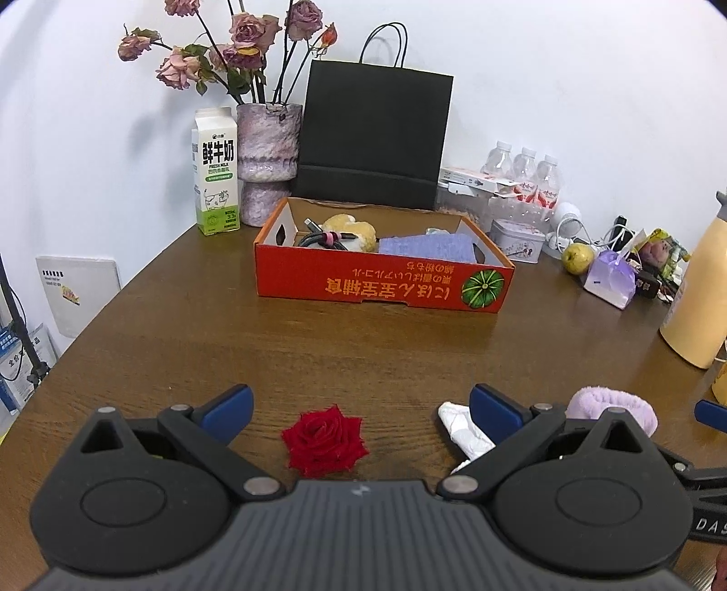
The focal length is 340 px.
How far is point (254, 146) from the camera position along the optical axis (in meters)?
0.535

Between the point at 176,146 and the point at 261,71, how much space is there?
0.321 metres

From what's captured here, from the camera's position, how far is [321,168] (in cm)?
57.6

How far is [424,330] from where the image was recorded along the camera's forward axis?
394 mm

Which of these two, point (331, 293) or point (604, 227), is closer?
point (331, 293)

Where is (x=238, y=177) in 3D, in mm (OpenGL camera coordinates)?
(-229, 235, -571)

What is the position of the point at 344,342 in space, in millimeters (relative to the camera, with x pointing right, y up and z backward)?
(-19, -41, -359)

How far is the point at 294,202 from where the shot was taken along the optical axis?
1.883 feet

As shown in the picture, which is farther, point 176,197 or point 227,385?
point 176,197

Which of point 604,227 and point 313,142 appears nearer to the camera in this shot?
point 313,142

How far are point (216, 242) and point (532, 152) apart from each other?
67.0 centimetres

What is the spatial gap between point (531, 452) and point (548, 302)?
50.1cm

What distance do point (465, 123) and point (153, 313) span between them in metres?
0.671

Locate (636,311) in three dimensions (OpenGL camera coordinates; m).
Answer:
(0.552, -0.016, -0.517)

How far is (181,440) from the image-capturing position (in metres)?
0.073

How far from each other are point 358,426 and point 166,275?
0.372 meters

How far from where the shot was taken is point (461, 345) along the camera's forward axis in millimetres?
374

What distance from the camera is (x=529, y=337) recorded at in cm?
40.4

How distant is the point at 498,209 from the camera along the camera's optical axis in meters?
0.668

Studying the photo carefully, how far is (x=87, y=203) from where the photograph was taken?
687 millimetres

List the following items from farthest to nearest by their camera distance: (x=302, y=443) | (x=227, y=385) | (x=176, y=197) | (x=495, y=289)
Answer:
(x=176, y=197), (x=495, y=289), (x=227, y=385), (x=302, y=443)

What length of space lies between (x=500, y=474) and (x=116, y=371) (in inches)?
13.64

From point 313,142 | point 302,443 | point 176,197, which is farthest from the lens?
point 176,197
